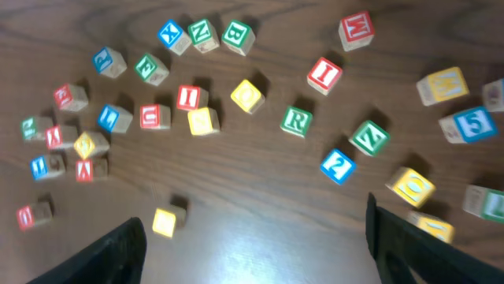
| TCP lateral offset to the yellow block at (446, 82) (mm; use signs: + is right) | +205 |
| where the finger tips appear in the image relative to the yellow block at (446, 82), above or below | below |
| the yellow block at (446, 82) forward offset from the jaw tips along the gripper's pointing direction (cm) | 20 |
